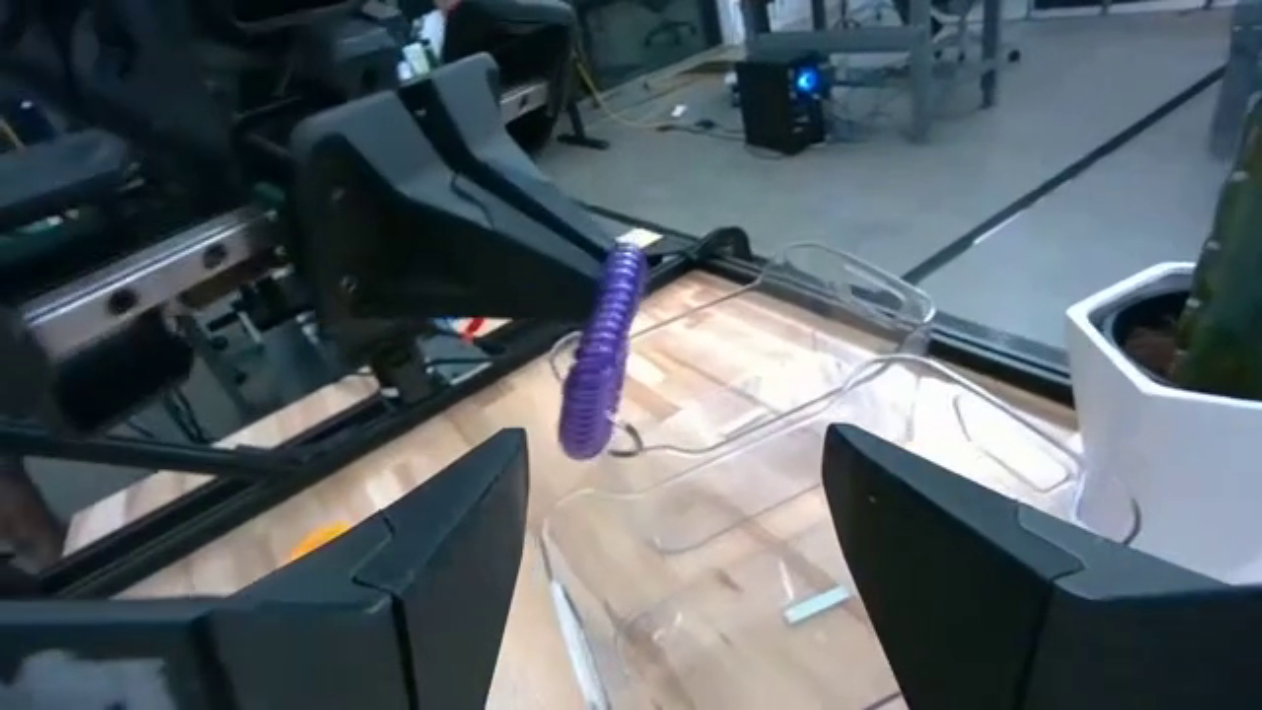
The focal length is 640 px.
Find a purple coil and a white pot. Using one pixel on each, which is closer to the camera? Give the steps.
Purple coil: pixel (598, 373), depth ≈ 13.2 cm
White pot: pixel (1172, 440), depth ≈ 28.4 cm
Depths: 13.2 < 28.4
Closer to the camera: purple coil
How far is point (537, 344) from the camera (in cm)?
71.8
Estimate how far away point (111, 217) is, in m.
0.12
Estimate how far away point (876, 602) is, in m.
0.09
